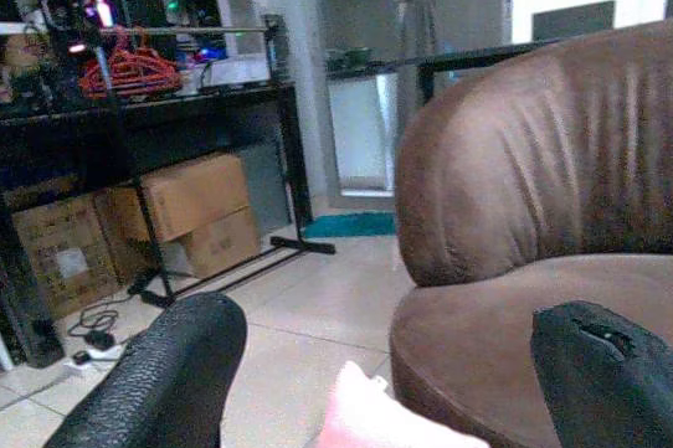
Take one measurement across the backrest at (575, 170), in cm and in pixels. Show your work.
Actual size ≈ 36.9 cm
Edges: (561, 43), (585, 252)
Size in pixels = √((585 − 561)² + (252 − 43)²) = 210 px
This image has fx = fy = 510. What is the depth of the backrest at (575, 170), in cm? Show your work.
Depth = focal length × actual size / size in pixels = 510 × 36.9 / 210 = 89.6 cm
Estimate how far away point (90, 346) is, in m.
1.527
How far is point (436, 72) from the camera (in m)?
1.203
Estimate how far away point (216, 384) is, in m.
0.083
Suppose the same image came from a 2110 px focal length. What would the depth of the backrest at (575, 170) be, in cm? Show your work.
Depth = focal length × actual size / size in pixels = 2110 × 36.9 / 210 = 370.8 cm
